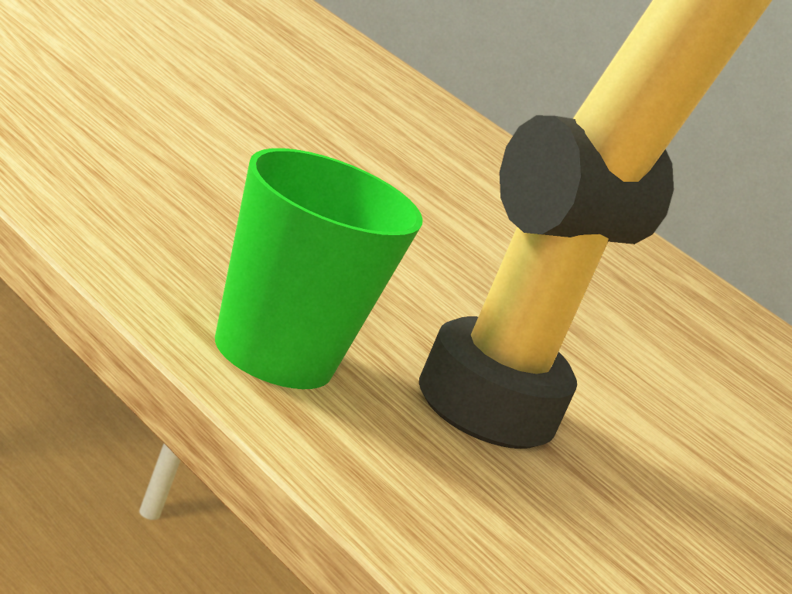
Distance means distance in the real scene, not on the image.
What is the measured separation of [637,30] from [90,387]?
1.907 metres

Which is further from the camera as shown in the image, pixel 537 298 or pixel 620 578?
pixel 537 298

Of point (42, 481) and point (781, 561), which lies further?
point (42, 481)

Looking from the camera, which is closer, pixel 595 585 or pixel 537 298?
pixel 595 585

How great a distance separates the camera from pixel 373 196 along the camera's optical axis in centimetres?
82.4

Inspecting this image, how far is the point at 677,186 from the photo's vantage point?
3.913m

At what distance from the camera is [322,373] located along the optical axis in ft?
2.635

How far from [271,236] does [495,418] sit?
13.8 centimetres

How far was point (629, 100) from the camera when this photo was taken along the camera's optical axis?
29.92 inches

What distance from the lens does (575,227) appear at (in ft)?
2.566

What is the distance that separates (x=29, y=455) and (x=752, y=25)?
175.4cm

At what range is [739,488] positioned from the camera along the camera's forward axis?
2.887ft

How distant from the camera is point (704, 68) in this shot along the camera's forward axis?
0.747 meters

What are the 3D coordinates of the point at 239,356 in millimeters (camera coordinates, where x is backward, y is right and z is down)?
(-796, -71, 27)

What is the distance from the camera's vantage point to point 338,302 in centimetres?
77.6

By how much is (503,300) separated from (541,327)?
0.022 meters

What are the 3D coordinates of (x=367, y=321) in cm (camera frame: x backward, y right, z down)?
(-89.7, -1.4, 1.2)

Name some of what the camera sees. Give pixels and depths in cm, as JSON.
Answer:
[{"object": "cup", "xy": [308, 264], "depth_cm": 76.3}]
